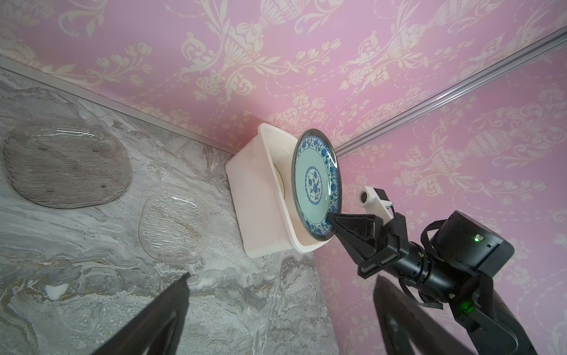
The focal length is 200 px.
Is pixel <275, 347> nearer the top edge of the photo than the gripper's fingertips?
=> no
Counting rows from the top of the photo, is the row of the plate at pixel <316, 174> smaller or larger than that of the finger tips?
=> smaller
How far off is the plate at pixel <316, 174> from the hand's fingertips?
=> 23.4 cm
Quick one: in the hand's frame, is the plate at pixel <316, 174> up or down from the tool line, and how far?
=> down: 5.4 cm
